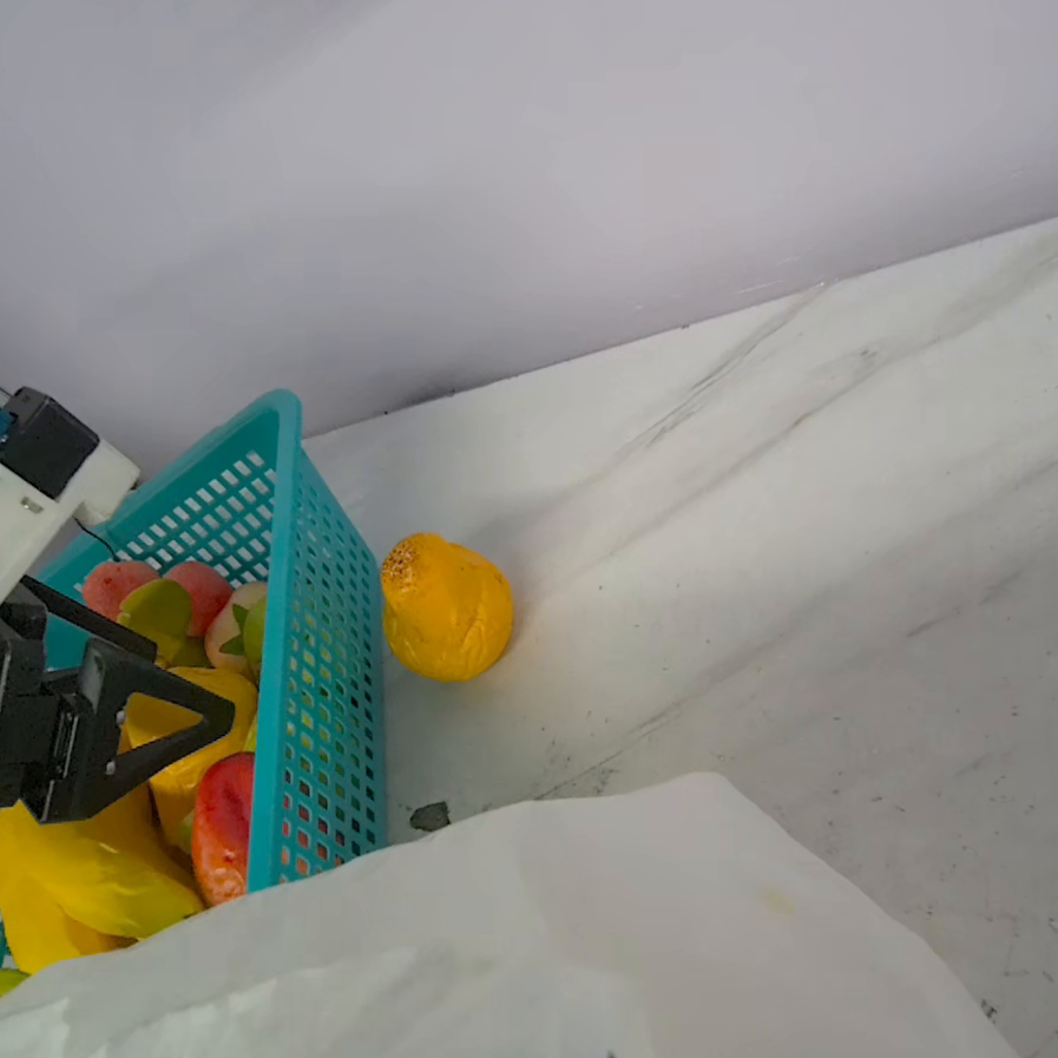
Which is nearer in depth, the teal basket or the yellow pear-shaped fruit at (445, 589)?
Answer: the yellow pear-shaped fruit
How wide should I open the fingers to get around the yellow pear-shaped fruit at (445, 589)?
Answer: 62 mm
